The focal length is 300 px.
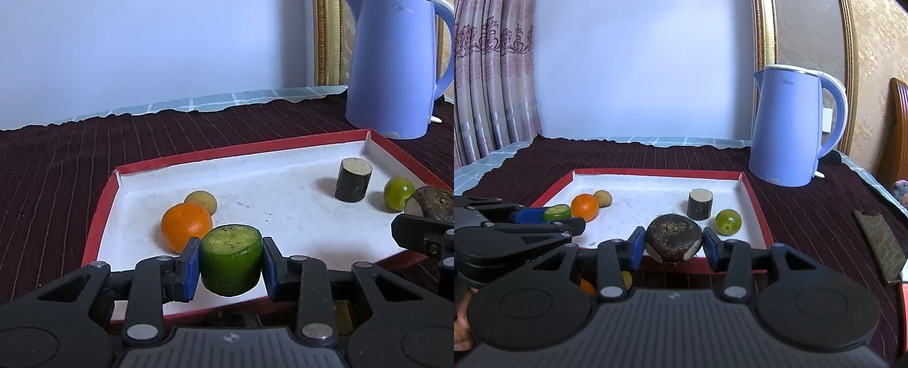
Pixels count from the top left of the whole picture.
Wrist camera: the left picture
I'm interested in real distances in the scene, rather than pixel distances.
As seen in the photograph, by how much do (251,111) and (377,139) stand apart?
0.777 ft

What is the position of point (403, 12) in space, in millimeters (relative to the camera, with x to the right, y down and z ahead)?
(249, -240, 312)

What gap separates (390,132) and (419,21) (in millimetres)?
180

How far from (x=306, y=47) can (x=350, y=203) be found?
2.087 feet

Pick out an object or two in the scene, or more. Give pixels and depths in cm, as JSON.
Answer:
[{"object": "small tan fruit", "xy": [201, 201], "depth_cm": 26.3}, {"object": "dark striped cloth", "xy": [34, 179], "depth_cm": 36.9}, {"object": "red-rimmed white tray", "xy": [233, 151], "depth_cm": 32.7}, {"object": "green lime", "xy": [398, 192], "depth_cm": 24.6}]

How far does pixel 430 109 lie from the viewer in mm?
396

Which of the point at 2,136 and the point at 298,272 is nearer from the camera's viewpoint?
the point at 298,272

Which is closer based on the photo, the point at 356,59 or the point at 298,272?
the point at 298,272

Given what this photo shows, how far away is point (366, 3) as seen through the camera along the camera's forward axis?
343mm

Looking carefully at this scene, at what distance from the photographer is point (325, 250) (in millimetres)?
233

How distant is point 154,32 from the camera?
75.1cm

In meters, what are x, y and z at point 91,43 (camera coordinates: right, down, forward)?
(-0.408, -0.416, 0.757)

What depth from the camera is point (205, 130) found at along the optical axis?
0.456 metres

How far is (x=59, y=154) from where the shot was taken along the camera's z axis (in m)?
0.432

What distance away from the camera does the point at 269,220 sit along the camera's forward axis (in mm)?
271

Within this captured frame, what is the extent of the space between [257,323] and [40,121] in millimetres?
1024

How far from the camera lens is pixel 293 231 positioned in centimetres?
25.5

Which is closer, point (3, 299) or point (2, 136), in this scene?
point (3, 299)
